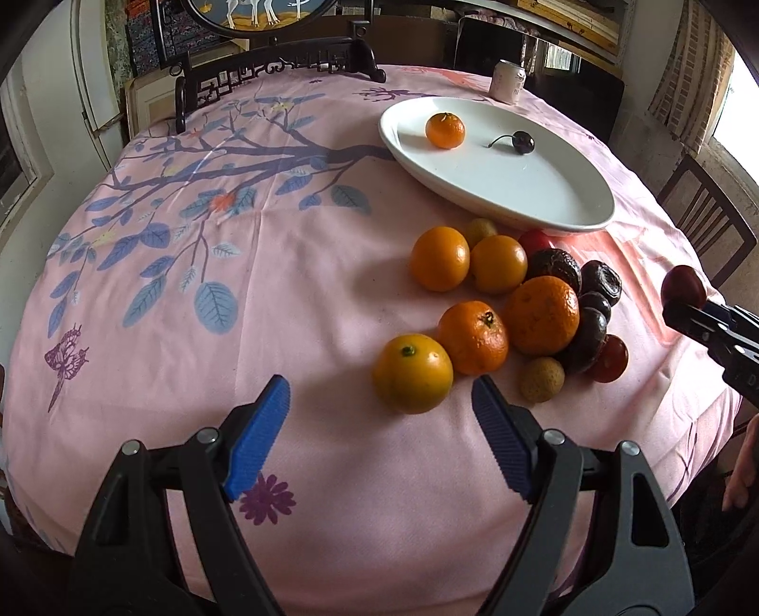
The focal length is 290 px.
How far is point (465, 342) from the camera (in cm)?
12.9
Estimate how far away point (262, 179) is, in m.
0.23
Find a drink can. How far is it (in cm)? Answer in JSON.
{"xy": [509, 82], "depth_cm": 39.9}
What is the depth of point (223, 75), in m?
0.34
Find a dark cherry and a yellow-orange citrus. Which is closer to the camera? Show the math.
Dark cherry: at (523, 141), depth ≈ 26.9 cm
Yellow-orange citrus: at (411, 373), depth ≈ 11.3 cm
Depths: 11.3 < 26.9
Closer to the camera: yellow-orange citrus
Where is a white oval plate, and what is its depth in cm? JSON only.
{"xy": [560, 209], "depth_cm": 22.9}
